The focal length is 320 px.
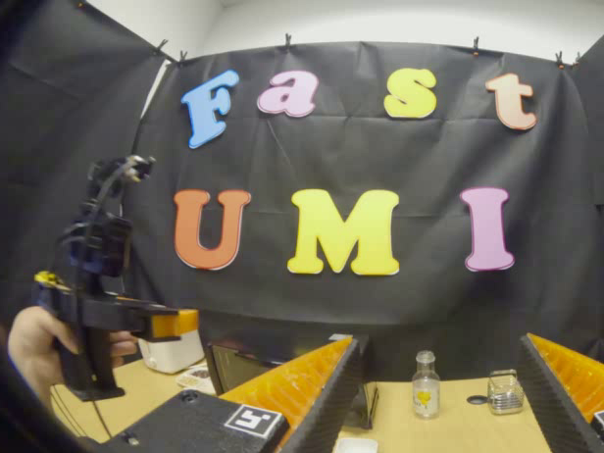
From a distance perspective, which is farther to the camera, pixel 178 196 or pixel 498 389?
pixel 178 196

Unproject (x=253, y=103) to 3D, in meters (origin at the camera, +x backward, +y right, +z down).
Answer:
(-1.149, -0.227, -0.520)

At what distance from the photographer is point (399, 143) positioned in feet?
3.307

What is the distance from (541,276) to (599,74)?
97.0 cm

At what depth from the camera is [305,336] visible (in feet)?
2.547

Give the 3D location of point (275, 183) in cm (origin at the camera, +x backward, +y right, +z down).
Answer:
(-108.3, -9.8, -16.0)

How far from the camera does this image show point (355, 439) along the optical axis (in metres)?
0.455

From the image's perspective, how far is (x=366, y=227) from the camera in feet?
3.234

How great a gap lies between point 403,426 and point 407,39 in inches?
60.96

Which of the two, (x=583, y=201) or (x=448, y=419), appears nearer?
(x=448, y=419)

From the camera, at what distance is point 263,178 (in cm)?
109.2

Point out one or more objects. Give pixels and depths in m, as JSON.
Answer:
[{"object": "oven", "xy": [240, 365], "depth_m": 0.681}]

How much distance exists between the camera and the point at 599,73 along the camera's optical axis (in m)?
0.669

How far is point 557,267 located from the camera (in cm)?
77.6

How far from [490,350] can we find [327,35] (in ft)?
5.148

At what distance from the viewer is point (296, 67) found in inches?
45.59

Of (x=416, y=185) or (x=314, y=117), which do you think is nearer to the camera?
(x=416, y=185)

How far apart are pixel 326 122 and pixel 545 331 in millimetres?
1129
